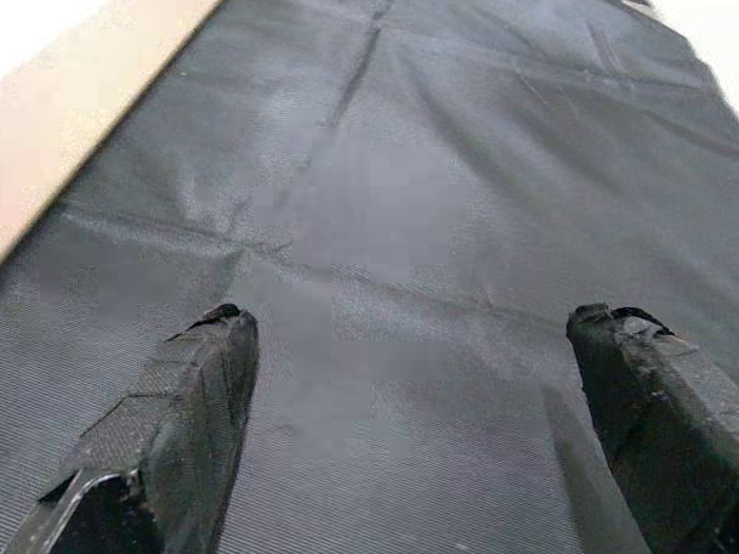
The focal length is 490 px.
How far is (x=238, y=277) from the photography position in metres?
0.138

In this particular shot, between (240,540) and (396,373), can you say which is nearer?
(240,540)

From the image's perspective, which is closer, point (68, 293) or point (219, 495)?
point (219, 495)

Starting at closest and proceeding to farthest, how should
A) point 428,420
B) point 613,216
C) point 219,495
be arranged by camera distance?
point 219,495, point 428,420, point 613,216

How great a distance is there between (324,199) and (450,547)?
0.113 meters

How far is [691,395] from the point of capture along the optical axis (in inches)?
2.62

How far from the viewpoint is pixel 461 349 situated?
0.436ft

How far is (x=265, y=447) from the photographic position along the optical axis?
0.102 meters

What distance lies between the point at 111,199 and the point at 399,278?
3.65 inches

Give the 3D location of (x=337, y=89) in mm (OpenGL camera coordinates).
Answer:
(-15, 87, -226)

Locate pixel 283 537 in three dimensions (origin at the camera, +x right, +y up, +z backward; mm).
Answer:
(-16, -49, -91)

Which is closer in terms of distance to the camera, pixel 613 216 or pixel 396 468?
pixel 396 468

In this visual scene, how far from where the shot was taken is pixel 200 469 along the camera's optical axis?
0.074m

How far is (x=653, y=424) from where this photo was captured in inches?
2.84

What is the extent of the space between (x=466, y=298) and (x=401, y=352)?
3.2cm

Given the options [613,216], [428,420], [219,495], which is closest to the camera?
[219,495]

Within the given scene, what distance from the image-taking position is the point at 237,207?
0.519 feet

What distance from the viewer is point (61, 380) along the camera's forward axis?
106 mm

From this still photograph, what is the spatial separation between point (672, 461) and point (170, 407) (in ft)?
0.232

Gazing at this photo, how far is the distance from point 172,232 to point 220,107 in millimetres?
75

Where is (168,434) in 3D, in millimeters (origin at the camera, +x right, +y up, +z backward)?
(-27, -21, -65)

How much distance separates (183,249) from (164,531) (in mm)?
93

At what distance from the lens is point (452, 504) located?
102 mm
